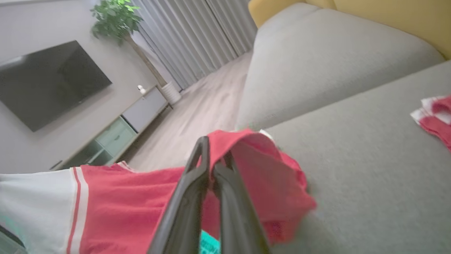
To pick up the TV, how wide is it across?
That'd be about 0.75m.
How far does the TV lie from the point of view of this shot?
That's 2.09m.
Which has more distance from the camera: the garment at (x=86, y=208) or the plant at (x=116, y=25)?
Looks like the plant.
